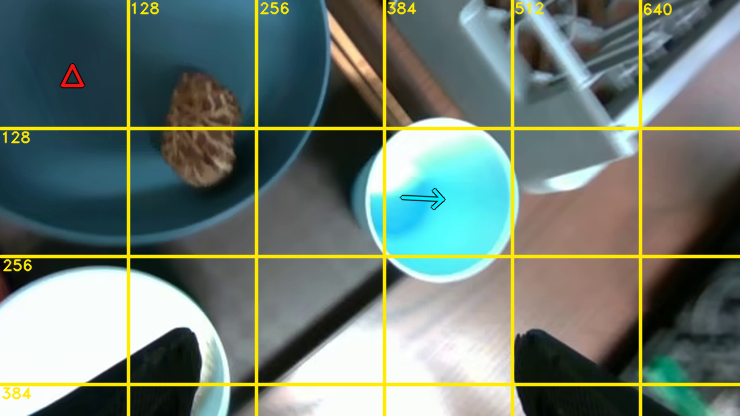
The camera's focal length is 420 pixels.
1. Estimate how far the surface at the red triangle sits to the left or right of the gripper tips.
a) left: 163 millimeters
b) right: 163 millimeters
a)
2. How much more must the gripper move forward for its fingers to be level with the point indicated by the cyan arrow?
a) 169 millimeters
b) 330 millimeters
a)
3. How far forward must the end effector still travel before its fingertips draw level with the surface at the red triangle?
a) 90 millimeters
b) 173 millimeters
b)
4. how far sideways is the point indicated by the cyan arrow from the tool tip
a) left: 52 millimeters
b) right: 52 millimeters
b)
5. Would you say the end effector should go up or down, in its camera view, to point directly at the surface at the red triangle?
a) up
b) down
a)
